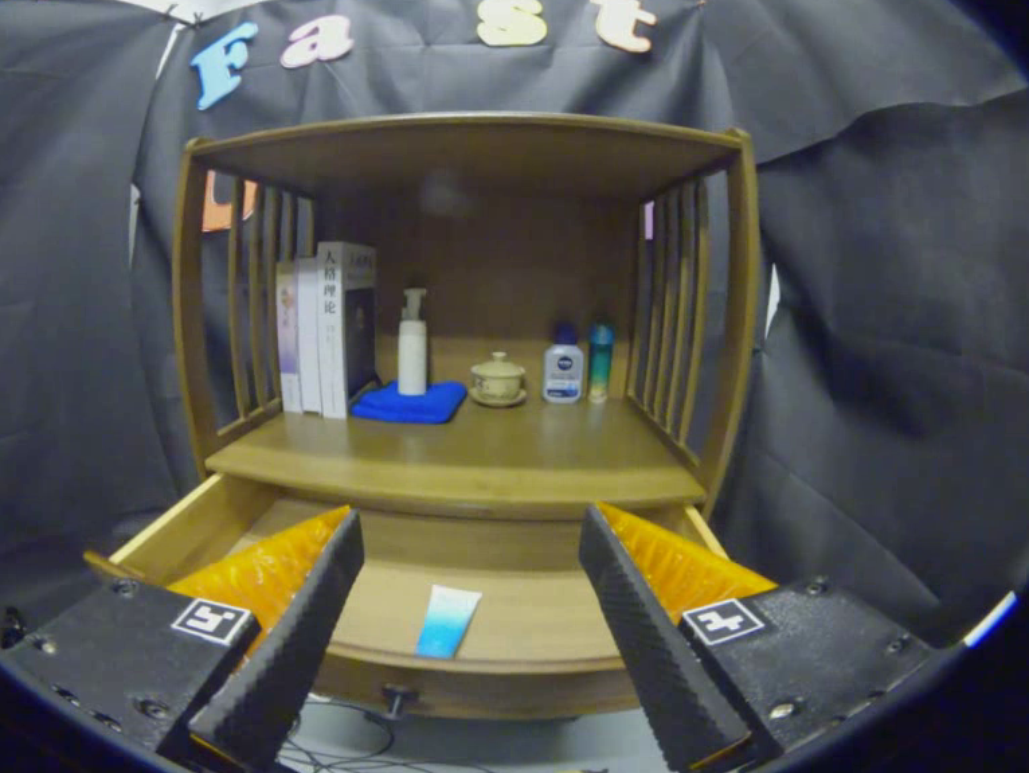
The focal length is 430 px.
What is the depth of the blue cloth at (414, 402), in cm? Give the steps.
Real size ≈ 15.2 cm
Edges: (356, 402), (461, 402)
Size in pixels = 461 − 356 = 105 px
Distance from the camera = focal length × real size ÷ size in pixels = 430 × 15.2 ÷ 105 = 62.2 cm
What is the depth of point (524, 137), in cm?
36.3
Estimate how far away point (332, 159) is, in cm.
42.9
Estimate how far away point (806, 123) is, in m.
0.589
